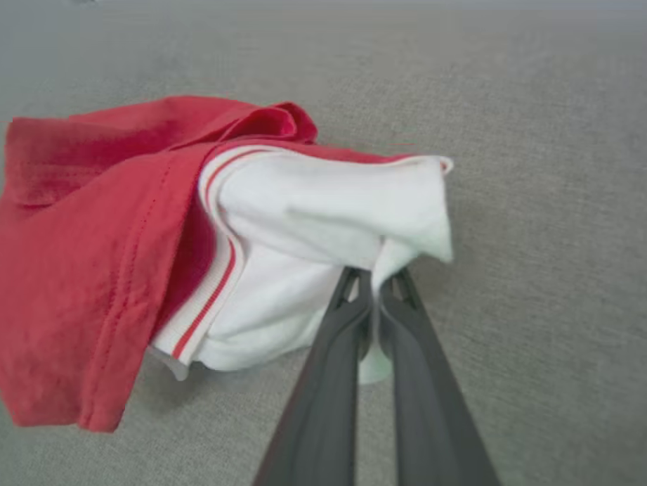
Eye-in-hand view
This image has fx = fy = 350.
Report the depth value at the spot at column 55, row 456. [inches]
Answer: It's about 8.4 inches away.
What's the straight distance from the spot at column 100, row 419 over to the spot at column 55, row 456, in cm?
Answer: 10.3 centimeters or so.
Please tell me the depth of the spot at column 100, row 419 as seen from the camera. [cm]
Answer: Depth: 15.1 centimeters.
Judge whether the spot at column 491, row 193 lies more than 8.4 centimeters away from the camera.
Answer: Yes.
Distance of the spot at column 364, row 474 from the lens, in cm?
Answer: Roughly 14.9 centimeters.
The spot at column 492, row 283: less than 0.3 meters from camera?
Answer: Yes.
